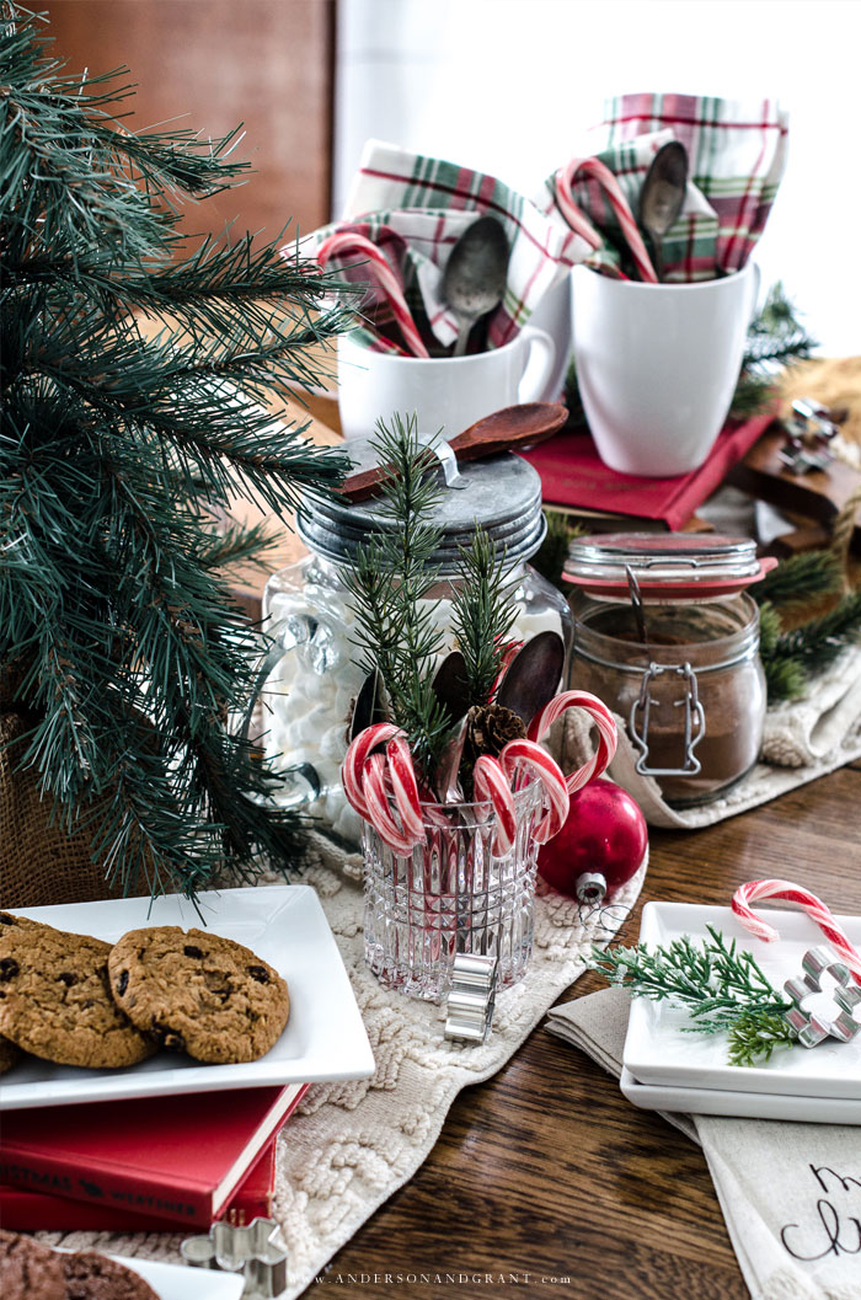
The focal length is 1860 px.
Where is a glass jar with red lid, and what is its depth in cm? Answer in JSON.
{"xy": [673, 653], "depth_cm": 90.2}
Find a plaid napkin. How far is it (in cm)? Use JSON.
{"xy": [429, 234], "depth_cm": 101.9}
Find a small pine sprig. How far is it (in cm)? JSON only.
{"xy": [402, 594], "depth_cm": 77.1}
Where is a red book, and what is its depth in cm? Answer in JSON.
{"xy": [635, 492], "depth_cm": 108.9}
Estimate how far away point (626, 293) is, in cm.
104.5
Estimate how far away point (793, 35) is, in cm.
147.8
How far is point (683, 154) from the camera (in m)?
1.067
